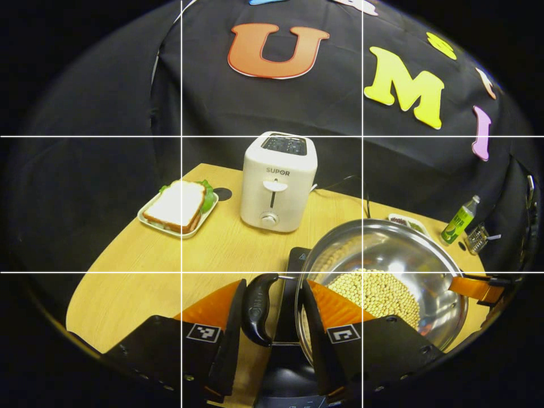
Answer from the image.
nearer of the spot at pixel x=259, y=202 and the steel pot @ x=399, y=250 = the steel pot @ x=399, y=250
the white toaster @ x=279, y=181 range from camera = 10.5 inches
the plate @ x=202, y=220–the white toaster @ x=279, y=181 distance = 6.3 inches
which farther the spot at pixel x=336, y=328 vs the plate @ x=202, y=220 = the plate @ x=202, y=220
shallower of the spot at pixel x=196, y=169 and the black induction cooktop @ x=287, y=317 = the black induction cooktop @ x=287, y=317
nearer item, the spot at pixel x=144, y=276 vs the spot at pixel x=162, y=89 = the spot at pixel x=144, y=276
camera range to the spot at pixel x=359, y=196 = 23.0 inches
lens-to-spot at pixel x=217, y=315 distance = 3.3 inches
